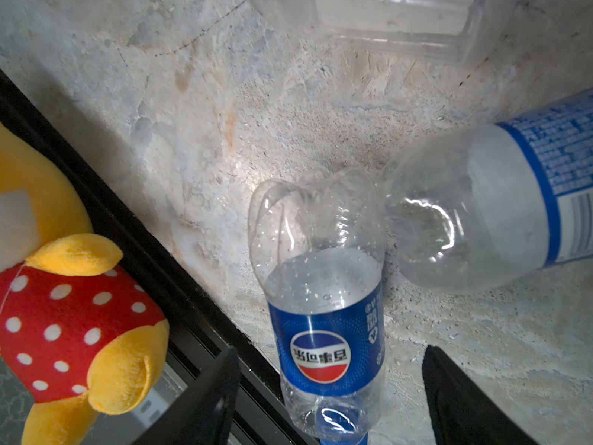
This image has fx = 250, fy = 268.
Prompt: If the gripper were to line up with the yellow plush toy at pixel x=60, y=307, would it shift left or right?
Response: left

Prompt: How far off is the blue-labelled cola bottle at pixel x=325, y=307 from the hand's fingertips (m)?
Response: 0.018m

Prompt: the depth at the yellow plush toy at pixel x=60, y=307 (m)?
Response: 0.140m

